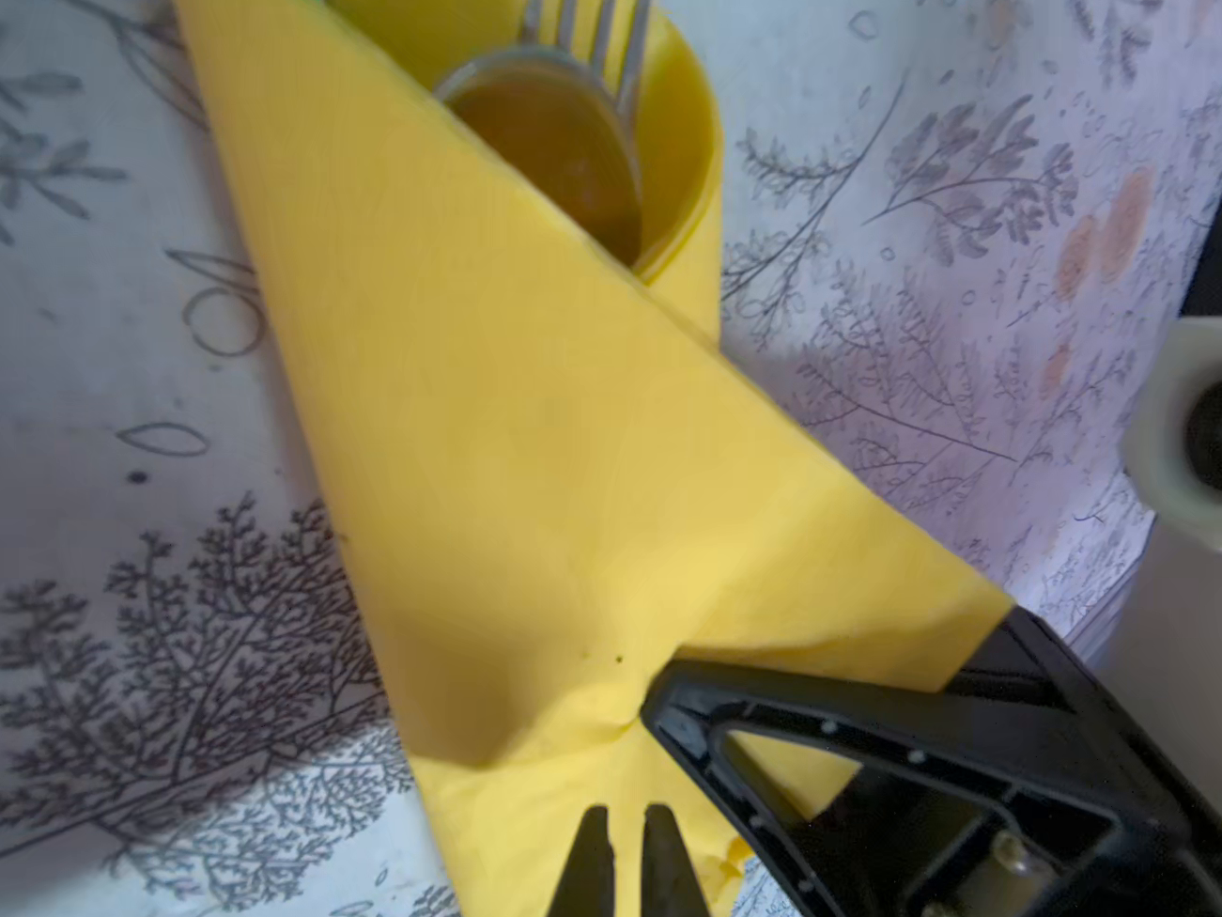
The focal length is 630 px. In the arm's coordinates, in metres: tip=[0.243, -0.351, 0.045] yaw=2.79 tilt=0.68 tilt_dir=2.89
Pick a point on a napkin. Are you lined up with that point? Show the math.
Napkin: at (592, 514)
Going straight down, the gripper lands at: (545, 749)
Offset right in the image ~ 0.007 m
Offset up in the image ~ 0.043 m
Image right, in the arm's axes = (cos(yaw), sin(yaw)) = (cos(2.79), sin(2.79)) = (-0.939, 0.344)
Image up, in the arm's axes = (-sin(yaw), cos(yaw)) = (-0.344, -0.939)
Move = offset right * image right + offset up * image up = 0.007 * (-0.939, 0.344) + 0.043 * (-0.344, -0.939) = (-0.021, -0.038) m
Target = tip + move = (0.243, -0.351) + (-0.021, -0.038) = (0.222, -0.389) m
Length of the move = sqrt((-0.021)**2 + (-0.038)**2) = 0.043 m
Lined up (within 0.02 m)? 0.043 >= 0.02, so no
